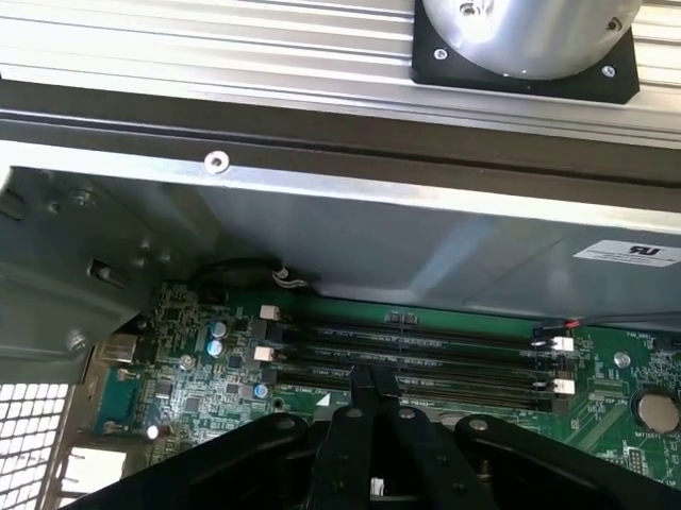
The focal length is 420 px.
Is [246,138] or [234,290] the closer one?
[246,138]

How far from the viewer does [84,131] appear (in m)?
0.086

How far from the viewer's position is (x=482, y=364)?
220mm

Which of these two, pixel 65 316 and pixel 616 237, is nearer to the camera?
pixel 616 237

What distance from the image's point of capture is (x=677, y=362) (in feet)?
0.737

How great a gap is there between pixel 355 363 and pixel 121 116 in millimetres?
168

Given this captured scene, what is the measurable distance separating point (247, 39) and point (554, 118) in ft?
0.758

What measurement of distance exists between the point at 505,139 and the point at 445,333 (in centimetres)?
15.6

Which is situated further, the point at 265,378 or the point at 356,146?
the point at 265,378

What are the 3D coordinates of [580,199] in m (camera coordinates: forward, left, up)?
(0.084, -0.049, 0.012)

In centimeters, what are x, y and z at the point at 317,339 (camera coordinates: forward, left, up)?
(22.3, 1.2, -4.3)

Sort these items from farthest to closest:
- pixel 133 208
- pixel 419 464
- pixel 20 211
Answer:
pixel 133 208 > pixel 20 211 > pixel 419 464

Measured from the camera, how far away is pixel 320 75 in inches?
11.88

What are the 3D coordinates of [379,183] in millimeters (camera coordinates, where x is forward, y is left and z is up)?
(85, -8, 15)

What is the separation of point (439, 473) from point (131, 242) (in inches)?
5.27

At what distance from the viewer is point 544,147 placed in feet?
0.280

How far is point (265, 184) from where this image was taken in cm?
8.4

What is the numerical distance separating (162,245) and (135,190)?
53 mm

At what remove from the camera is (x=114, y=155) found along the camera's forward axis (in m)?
0.085

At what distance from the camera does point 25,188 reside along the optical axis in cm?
10.3

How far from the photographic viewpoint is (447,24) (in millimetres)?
289

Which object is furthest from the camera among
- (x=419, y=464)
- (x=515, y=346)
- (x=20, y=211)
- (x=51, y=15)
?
(x=51, y=15)

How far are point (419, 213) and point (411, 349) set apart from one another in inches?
4.68
